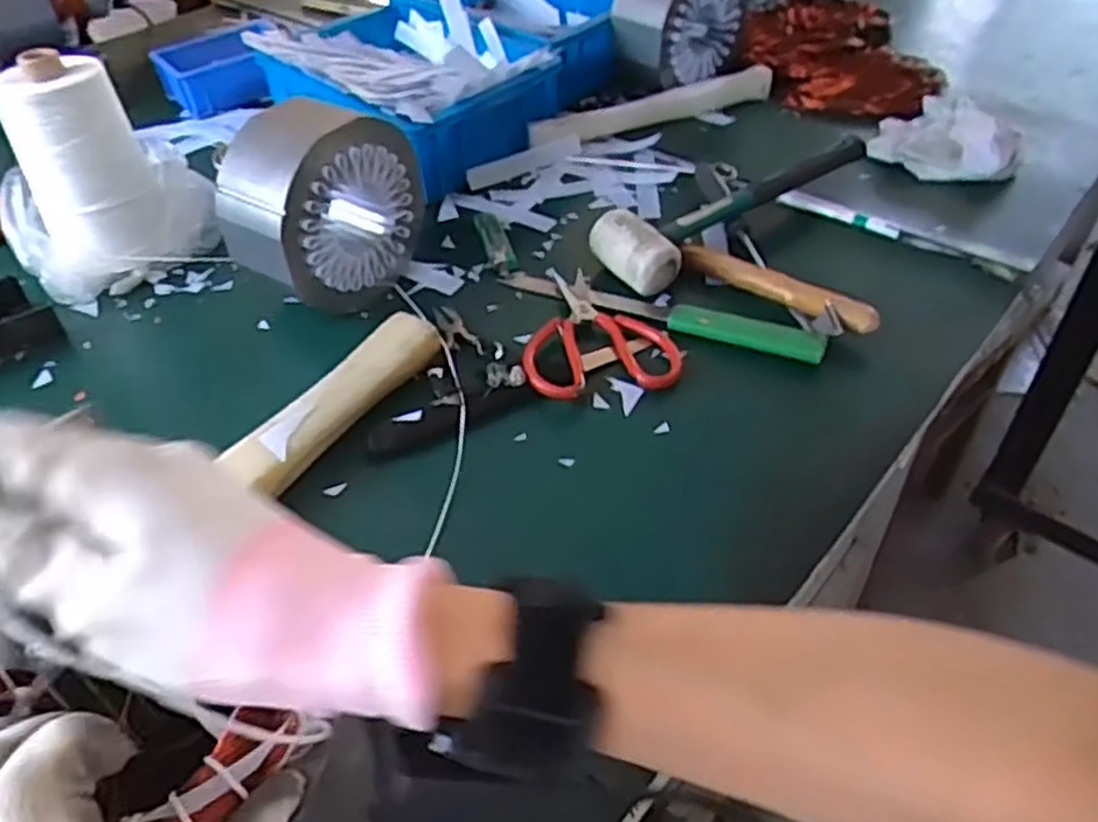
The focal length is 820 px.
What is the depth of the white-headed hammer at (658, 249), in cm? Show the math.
Opposite edges: (588, 244), (864, 155)
Real size parallel to the image plane ≈ 25.0 cm
Size in pixels = √((864 - 588)² + (244 - 155)²) = 290 px
Distance from the camera = focal length · real size / size in pixels = 820 · 25.0 / 290 = 70.7 cm
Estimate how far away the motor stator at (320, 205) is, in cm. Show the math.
Opposite edges: (321, 101), (321, 310)
Real size parallel to the image plane ≈ 16.4 cm
Size in pixels = 310 - 101 = 209 px
Distance from the camera = focal length · real size / size in pixels = 820 · 16.4 / 209 = 64.3 cm
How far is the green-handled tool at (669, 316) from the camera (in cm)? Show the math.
Opposite edges: (509, 275), (826, 352)
Real size parallel to the image plane ≈ 25.9 cm
Size in pixels = √((826 - 509)² + (352 - 275)²) = 326 px
Distance from the camera = focal length · real size / size in pixels = 820 · 25.9 / 326 = 65.1 cm
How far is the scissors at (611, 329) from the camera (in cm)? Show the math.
Opposite edges: (546, 322), (669, 388)
Real size parallel to the image plane ≈ 10.8 cm
Size in pixels = √((669 - 546)² + (388 - 322)²) = 140 px
Distance from the camera = focal length · real size / size in pixels = 820 · 10.8 / 140 = 63.3 cm
